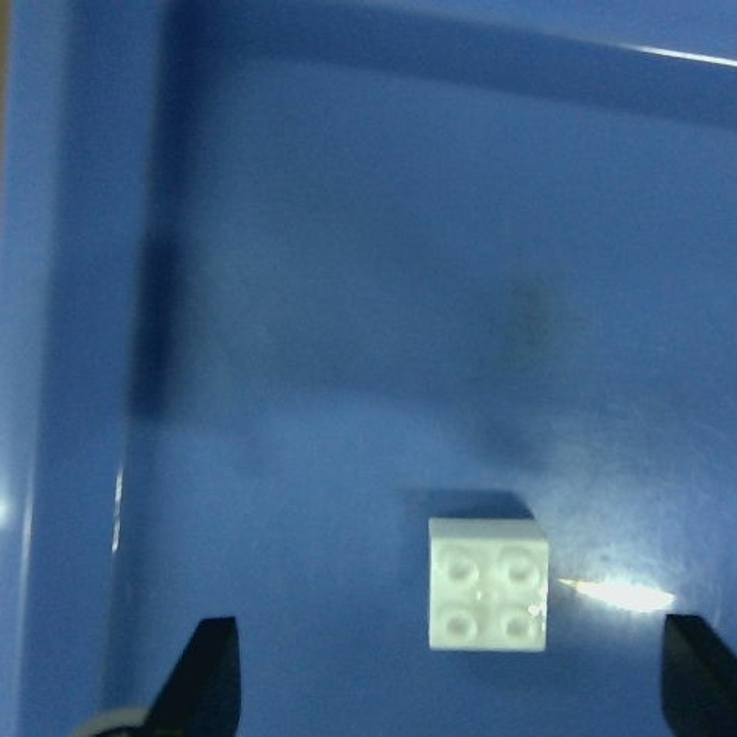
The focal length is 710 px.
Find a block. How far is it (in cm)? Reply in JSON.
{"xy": [489, 564], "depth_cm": 21.4}
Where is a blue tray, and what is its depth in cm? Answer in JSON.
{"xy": [358, 272], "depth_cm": 23.5}
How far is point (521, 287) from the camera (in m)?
0.235
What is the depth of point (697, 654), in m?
0.128
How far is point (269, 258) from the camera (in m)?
0.235
